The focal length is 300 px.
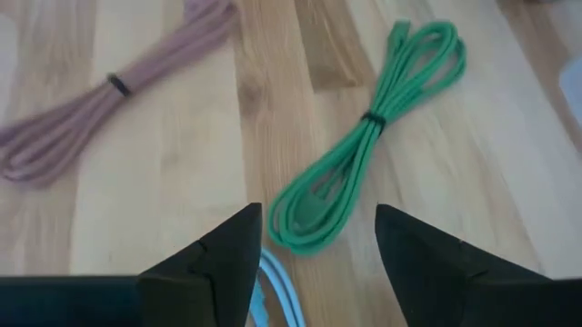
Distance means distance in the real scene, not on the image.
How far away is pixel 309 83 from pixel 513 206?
123 mm

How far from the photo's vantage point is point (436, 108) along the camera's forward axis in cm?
16.4

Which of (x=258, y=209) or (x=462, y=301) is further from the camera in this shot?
(x=258, y=209)

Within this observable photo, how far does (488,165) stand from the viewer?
0.495ft

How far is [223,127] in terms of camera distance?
6.40 inches

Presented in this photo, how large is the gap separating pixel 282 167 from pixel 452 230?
0.088 m

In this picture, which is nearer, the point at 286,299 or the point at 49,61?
the point at 286,299

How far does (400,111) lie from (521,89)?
7.4cm

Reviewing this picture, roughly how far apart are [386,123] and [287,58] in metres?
0.071

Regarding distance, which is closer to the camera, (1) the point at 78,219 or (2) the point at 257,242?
(2) the point at 257,242

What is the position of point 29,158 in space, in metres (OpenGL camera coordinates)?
(-0.142, 0.003, -0.158)

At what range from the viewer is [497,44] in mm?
178

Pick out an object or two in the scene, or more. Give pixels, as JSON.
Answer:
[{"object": "light blue cable", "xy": [277, 291]}]

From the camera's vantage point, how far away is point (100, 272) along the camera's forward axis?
0.137m

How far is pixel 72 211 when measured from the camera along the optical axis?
0.485 ft

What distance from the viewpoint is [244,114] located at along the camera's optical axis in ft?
0.542

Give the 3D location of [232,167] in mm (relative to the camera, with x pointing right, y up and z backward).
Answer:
(-31, -2, -154)

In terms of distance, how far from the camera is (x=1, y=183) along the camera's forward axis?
154 millimetres
